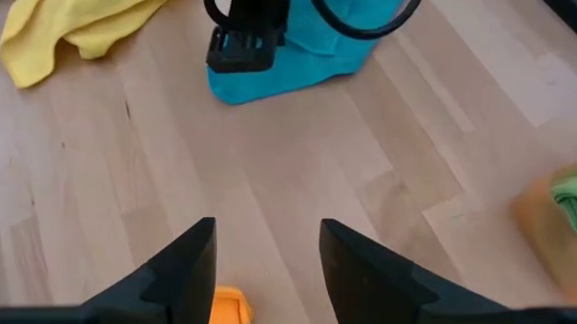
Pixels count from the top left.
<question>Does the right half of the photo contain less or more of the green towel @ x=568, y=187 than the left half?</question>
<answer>More</answer>
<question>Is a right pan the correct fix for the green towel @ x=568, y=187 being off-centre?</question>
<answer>Yes</answer>
